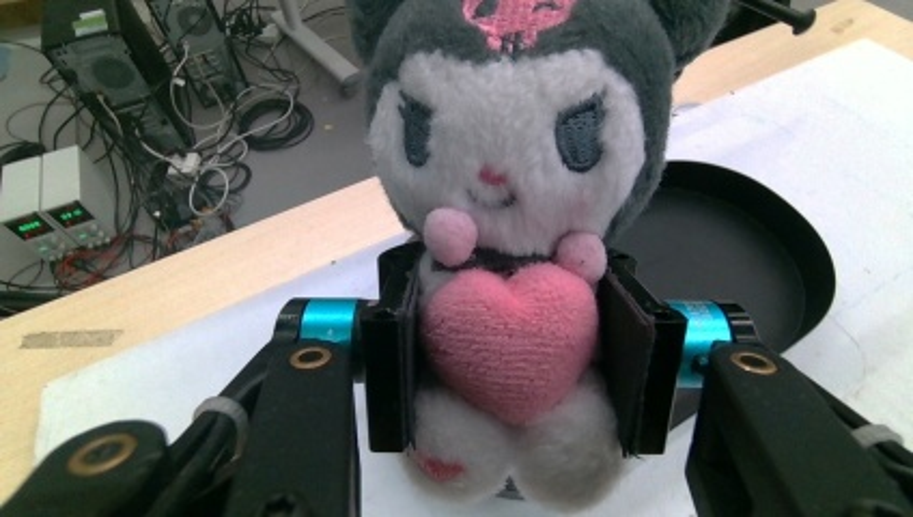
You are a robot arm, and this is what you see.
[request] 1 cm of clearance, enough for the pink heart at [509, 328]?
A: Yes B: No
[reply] B
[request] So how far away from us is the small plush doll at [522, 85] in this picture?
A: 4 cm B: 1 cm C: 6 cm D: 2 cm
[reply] C
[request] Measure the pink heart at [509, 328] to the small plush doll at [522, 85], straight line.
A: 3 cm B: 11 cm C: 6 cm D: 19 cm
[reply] A
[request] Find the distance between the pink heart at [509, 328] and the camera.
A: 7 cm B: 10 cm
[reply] A
